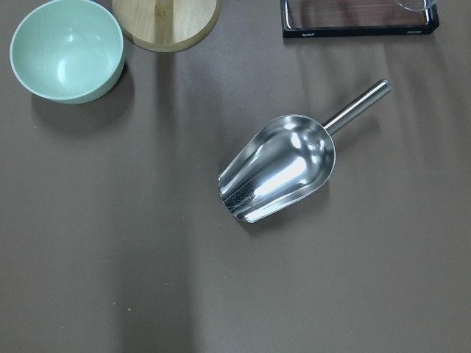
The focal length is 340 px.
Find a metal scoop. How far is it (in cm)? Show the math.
Pixel: (287, 162)
Edges: (279, 117), (332, 170)
Apparent size = √((332 - 279)² + (170 - 117)²) = 75 px
Physical size ≈ 8.8 cm
Depth = focal length × physical size / apparent size = 340 × 8.8 / 75 = 39.9 cm
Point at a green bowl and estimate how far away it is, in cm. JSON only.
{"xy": [68, 47], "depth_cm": 45.2}
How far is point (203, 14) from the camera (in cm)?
46.8
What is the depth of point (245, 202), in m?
0.415
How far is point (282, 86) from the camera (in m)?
0.459
